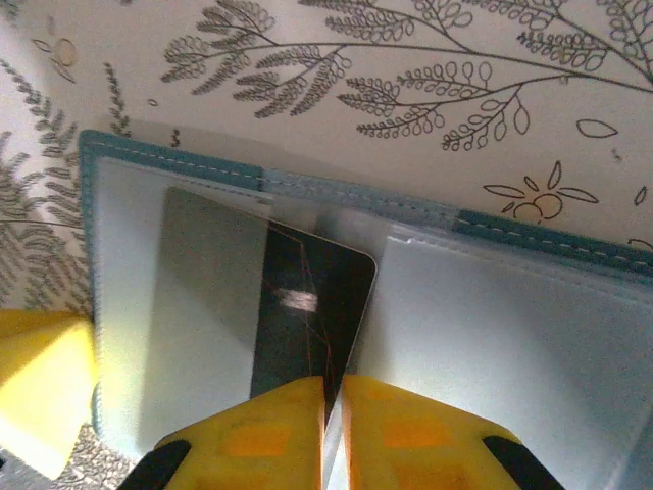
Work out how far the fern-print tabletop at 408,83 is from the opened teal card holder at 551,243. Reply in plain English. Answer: Going straight from the fern-print tabletop at 408,83 to the opened teal card holder at 551,243 covers 4.2 centimetres.
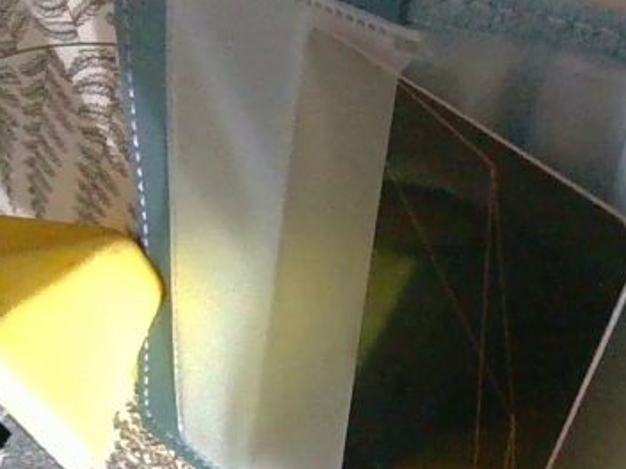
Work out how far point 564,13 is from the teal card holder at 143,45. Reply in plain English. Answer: Going straight from point 564,13 to the teal card holder at 143,45 covers 7.5 centimetres.
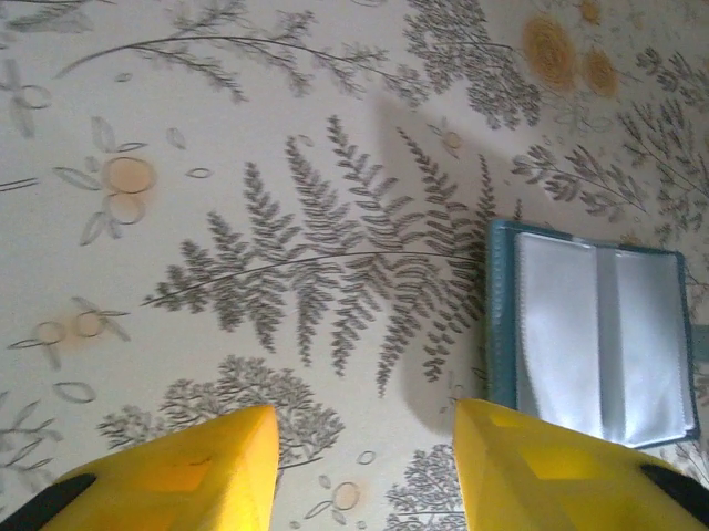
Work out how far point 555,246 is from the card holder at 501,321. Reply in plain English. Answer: Going straight from point 555,246 to the card holder at 501,321 covers 4.5 centimetres.
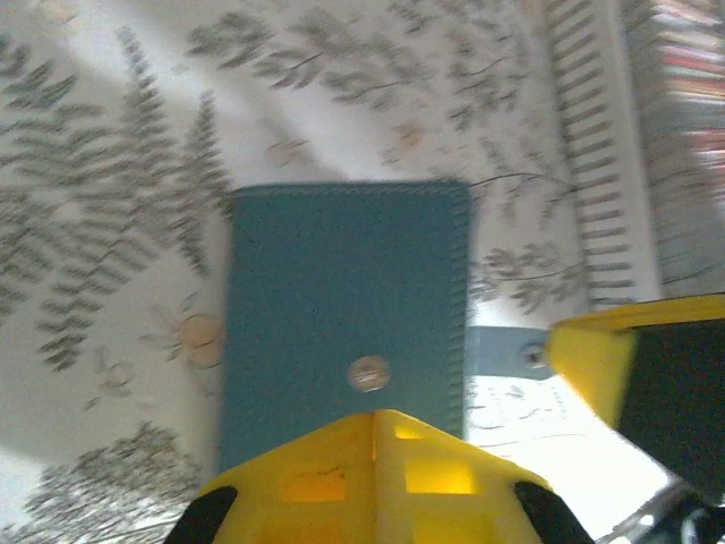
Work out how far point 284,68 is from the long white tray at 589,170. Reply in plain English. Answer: Going straight from point 284,68 to the long white tray at 589,170 covers 18.2 centimetres.
